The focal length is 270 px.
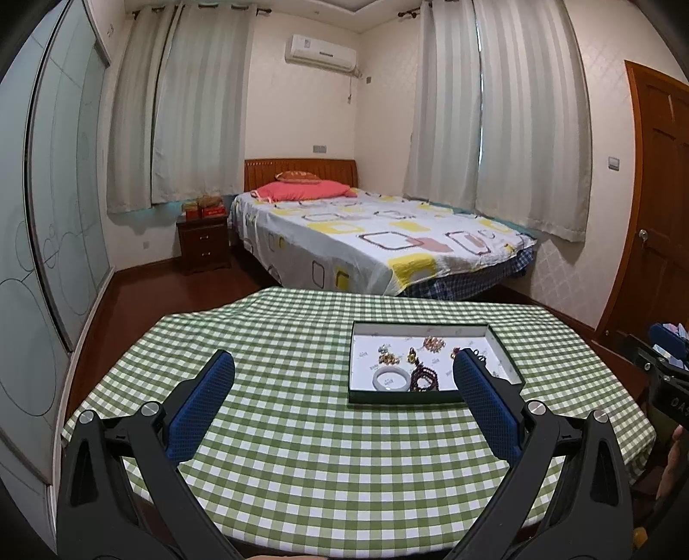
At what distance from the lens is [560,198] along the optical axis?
4.124 feet

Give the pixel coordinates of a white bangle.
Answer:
(390, 381)

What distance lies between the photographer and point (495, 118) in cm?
148.3

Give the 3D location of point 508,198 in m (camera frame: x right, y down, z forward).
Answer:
(1.178, -0.570, 1.593)

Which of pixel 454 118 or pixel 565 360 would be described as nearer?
pixel 565 360

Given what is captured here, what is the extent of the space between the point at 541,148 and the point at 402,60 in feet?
5.793

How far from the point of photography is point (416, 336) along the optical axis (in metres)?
0.578

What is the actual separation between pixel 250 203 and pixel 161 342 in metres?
1.737

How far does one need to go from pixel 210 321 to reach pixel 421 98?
239.1cm

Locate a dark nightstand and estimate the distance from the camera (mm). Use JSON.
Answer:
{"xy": [203, 246], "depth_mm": 2031}

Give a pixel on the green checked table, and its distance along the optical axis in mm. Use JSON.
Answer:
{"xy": [302, 387], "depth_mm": 431}

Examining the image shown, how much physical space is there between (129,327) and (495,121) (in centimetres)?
292.1

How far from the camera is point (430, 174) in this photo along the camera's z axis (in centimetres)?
213.7

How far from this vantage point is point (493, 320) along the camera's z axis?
0.666 m

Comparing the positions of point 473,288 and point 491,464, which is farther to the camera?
point 473,288

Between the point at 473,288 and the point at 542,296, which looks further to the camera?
the point at 542,296

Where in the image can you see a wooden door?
(659, 207)

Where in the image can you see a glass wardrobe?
(51, 215)

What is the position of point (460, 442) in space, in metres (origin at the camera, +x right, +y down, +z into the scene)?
(0.176, 0.248, 0.318)

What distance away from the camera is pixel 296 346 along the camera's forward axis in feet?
1.758

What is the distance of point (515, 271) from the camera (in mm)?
1449

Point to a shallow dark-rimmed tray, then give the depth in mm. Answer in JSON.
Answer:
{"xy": [430, 396], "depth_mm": 388}

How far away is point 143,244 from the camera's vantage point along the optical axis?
197.5 centimetres
